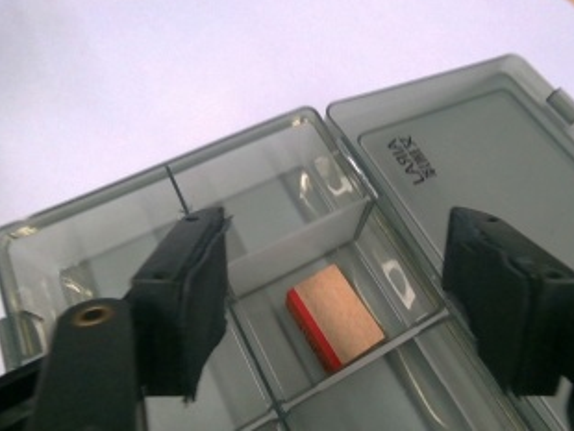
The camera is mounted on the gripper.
**Question:** With a barrier placed midway between the lid and the wooden block located at (x=332, y=317), which side of it in the image, right or left, would the arm reach to grab the wooden block located at (x=332, y=317)?
**Answer:** Left.

**Question:** In the image, which direction should the wooden block located at (x=332, y=317) be nudged to increase its distance from the lid, right or left?
**Answer:** Left.

**Question:** If this photo were turned upside down, which would then appear higher in it: the lid or the wooden block located at (x=332, y=317)?
**Answer:** The wooden block.

